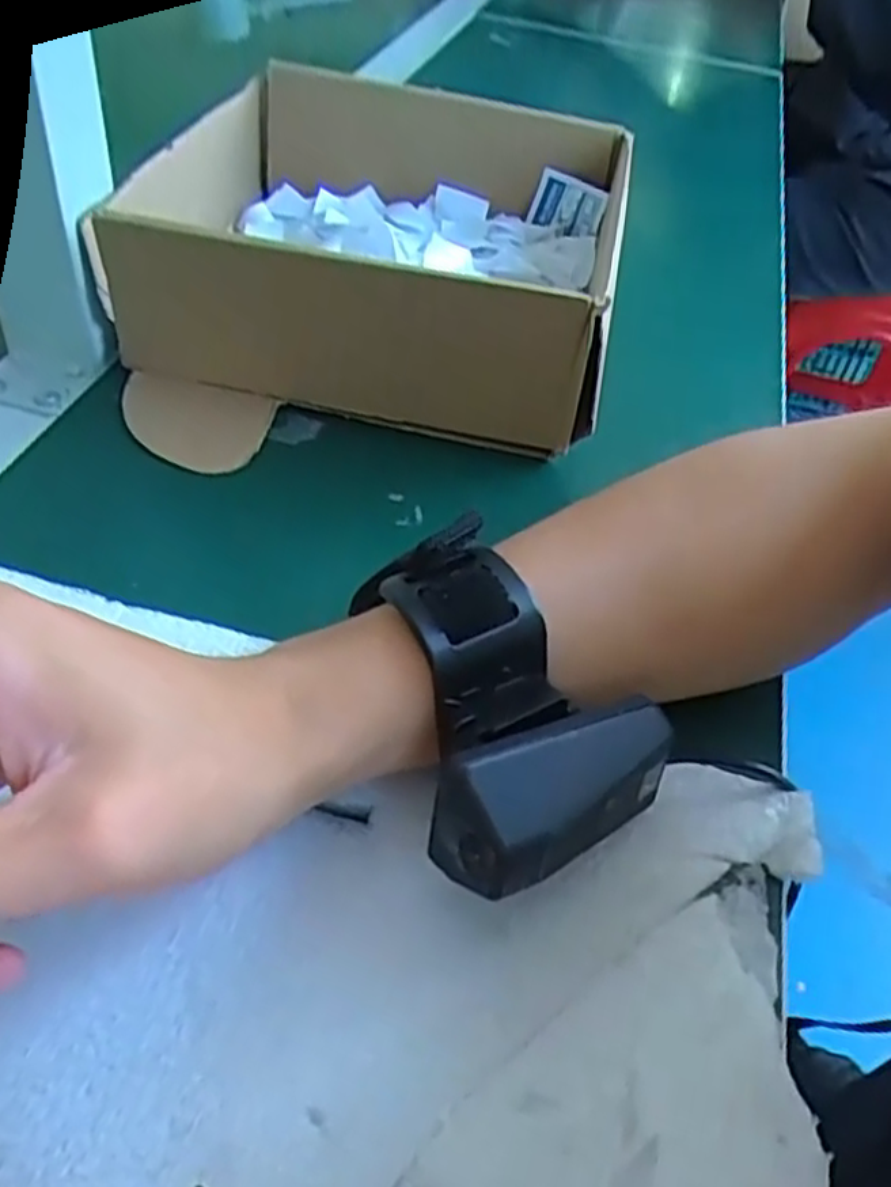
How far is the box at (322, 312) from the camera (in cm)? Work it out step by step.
Opposite edges: (85, 243), (621, 243)
Real size ≈ 25.5 cm
Size in pixels = 621 - 85 = 536 px
Focal length ≈ 930 px
Distance = focal length × real size / size in pixels = 930 × 25.5 / 536 = 44.2 cm
